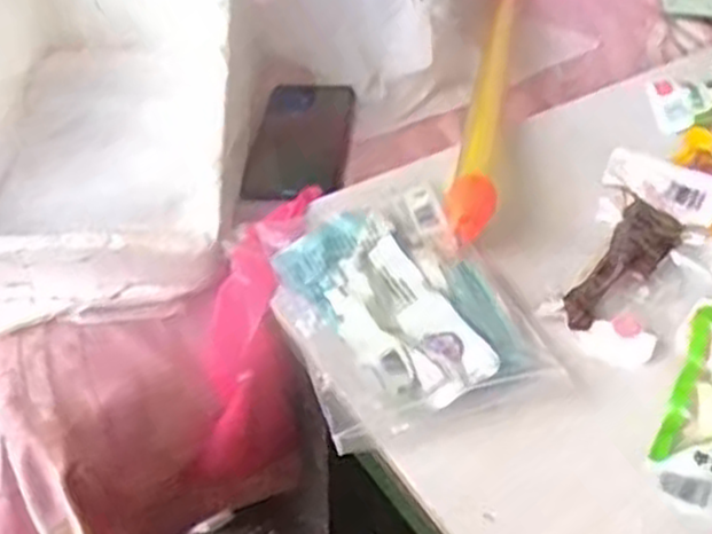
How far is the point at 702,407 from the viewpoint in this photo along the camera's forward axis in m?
0.501

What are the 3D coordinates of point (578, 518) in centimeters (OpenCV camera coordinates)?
(11.3, 12.8, 45.8)

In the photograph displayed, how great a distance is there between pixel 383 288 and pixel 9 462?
0.274 meters

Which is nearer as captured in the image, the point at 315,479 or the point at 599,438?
the point at 599,438

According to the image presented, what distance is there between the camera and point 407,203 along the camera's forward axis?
2.002 ft

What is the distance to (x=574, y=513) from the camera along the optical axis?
0.460 meters

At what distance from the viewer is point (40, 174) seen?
0.702m

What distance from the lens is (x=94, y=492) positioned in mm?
619

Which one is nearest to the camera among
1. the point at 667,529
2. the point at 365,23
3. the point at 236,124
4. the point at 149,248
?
the point at 667,529

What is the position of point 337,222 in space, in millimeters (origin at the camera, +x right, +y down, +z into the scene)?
(-12, -29, 600)

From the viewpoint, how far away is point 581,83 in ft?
2.664

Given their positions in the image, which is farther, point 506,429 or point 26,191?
point 26,191

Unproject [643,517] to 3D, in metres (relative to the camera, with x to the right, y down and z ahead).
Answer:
(0.146, 0.127, 0.458)

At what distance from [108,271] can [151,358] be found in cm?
6.9

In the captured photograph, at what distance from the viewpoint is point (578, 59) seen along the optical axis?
844 millimetres

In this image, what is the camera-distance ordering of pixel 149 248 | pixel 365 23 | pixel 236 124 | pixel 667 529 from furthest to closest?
pixel 365 23, pixel 236 124, pixel 149 248, pixel 667 529

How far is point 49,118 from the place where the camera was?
0.730 m

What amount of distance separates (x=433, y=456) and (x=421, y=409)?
2.7cm

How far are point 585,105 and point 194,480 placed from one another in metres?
0.435

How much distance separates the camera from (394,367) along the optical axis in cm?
51.0

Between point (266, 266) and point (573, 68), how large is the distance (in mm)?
396

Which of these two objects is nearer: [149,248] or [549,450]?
[549,450]

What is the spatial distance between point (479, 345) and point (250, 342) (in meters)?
0.159
